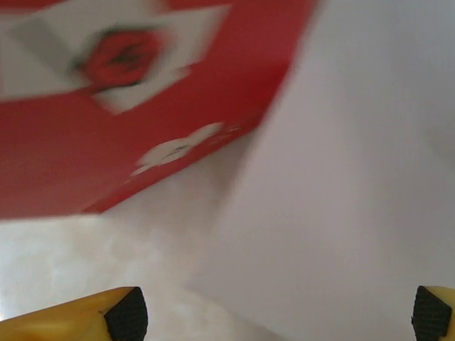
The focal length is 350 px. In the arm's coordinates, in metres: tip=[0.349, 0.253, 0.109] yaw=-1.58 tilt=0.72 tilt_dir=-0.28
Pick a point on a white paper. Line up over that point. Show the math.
White paper: pixel (355, 206)
Spot straight below the gripper: (239, 282)
Offset right in the image ~ 0.070 m
Offset up in the image ~ 0.043 m
Image right, in the arm's axes = (cos(yaw), sin(yaw)) = (cos(-1.58), sin(-1.58)) = (-0.009, -1.000)
Image up, in the arm's axes = (-sin(yaw), cos(yaw)) = (1.000, -0.009)
Move = offset right * image right + offset up * image up = 0.070 * (-0.009, -1.000) + 0.043 * (1.000, -0.009) = (0.042, -0.070) m
Goal = tip + move = (0.349, 0.253) + (0.042, -0.070) = (0.391, 0.183) m
Length of the move = sqrt(0.042**2 + (-0.070)**2) = 0.082 m
Already lined up (within 0.02 m)? 0.082 >= 0.02, so no
